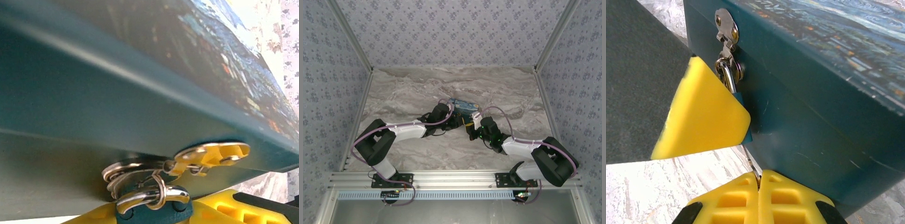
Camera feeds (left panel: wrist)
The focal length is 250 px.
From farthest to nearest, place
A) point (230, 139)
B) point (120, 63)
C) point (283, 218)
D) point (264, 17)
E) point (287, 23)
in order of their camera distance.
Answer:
point (287, 23) > point (264, 17) > point (283, 218) > point (230, 139) > point (120, 63)

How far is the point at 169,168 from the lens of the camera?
0.208 feet

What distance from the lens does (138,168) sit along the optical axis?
6.6cm

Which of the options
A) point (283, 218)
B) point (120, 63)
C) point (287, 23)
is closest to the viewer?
point (120, 63)

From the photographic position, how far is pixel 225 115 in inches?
1.93

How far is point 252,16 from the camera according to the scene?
1.284 ft

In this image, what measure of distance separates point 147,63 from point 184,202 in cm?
5.6

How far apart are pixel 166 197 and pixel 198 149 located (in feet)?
0.081

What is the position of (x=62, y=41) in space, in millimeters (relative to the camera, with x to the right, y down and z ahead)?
(-11, -8, 30)

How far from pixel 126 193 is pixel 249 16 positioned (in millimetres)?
389

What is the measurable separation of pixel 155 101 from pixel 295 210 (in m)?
0.120

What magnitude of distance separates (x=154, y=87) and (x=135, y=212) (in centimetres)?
5.2

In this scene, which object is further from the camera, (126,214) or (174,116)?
(126,214)

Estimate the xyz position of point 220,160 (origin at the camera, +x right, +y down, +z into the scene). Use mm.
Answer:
(18, 12, 60)

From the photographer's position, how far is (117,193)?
0.073 meters

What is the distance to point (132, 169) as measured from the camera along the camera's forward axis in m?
0.065

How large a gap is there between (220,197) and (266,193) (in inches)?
14.23

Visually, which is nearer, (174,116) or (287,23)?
(174,116)

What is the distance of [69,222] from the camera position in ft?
0.238

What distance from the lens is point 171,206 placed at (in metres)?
0.078

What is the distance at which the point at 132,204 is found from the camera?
0.226 ft

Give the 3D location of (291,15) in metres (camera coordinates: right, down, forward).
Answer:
(0.318, -0.216, 0.559)

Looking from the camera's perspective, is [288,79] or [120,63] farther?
[288,79]
